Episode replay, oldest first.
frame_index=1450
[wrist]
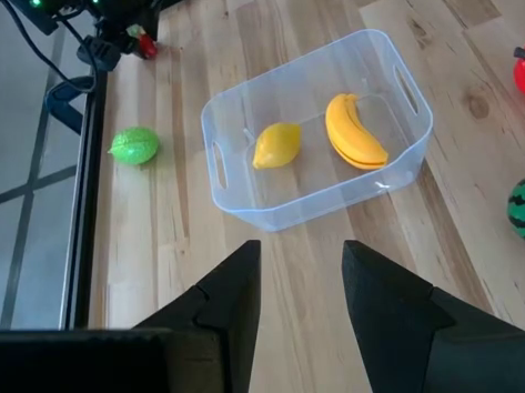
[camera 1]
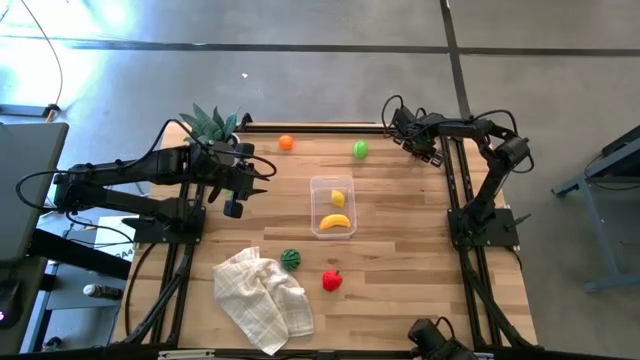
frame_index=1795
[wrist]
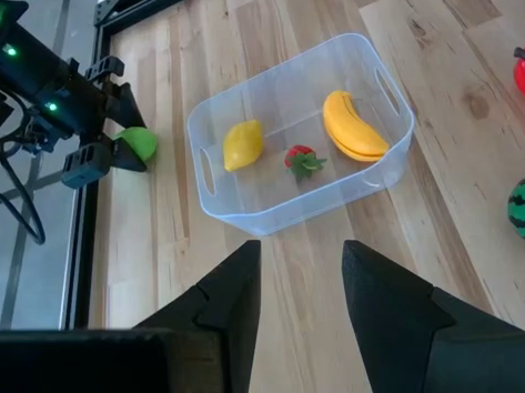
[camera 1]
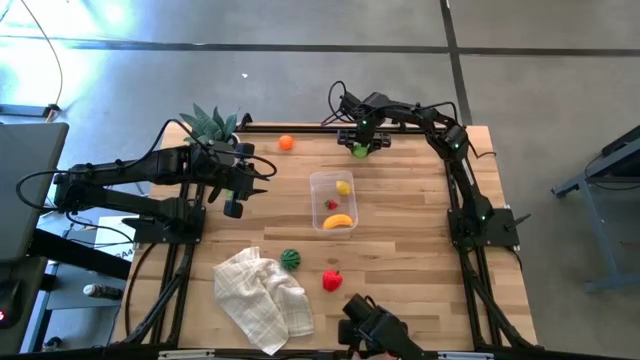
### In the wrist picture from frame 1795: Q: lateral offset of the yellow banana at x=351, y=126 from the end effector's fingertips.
61 millimetres to the right

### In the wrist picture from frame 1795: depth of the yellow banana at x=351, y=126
Roughly 344 millimetres

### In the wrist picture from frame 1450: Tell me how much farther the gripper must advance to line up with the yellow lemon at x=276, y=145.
Roughly 275 millimetres

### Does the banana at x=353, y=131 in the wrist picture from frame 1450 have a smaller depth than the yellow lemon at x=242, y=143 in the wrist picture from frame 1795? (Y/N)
Y

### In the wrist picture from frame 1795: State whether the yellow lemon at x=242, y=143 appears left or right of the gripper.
Left

